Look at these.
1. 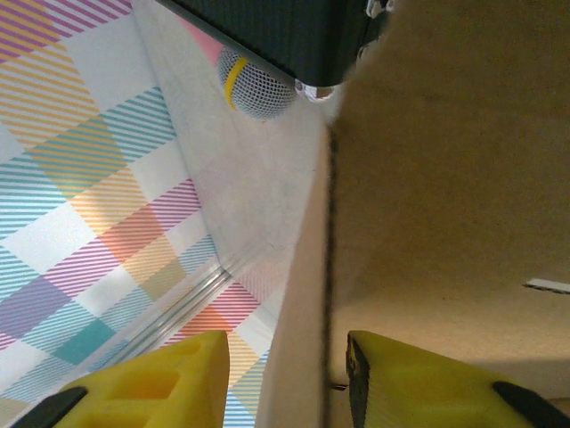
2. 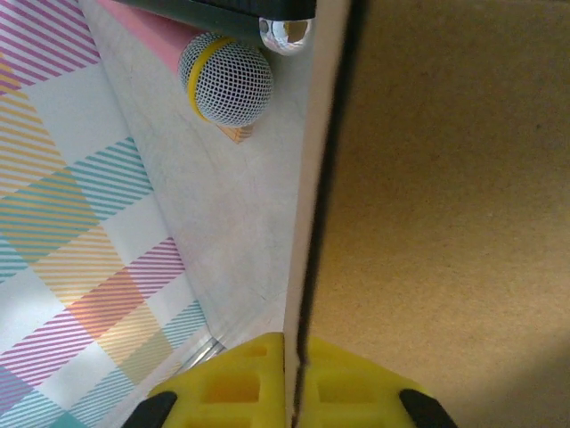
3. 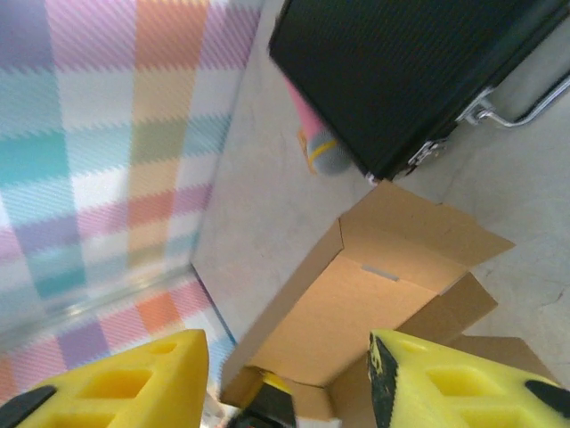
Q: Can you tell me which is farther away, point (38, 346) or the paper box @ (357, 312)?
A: Point (38, 346).
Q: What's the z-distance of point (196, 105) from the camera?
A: 54.5 centimeters.
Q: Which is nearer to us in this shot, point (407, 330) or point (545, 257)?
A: Point (545, 257).
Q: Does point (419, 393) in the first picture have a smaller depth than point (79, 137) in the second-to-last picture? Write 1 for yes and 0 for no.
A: 1
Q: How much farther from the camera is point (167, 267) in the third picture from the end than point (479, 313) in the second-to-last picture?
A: 53.4 centimeters.
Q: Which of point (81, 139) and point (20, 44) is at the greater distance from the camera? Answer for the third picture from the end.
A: Point (81, 139).
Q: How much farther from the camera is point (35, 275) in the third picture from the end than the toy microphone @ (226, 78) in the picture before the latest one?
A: 28.9 centimeters.
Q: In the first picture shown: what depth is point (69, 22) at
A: 33.1 centimeters.
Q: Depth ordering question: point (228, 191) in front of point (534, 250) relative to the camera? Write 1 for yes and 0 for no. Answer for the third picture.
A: 0
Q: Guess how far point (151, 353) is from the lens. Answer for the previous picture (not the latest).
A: 62.7 centimeters.
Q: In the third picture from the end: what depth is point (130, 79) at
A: 40.8 centimeters.
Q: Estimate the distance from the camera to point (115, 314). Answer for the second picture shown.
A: 52.1 centimeters.
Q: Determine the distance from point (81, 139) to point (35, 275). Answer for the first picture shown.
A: 20.8 centimeters.
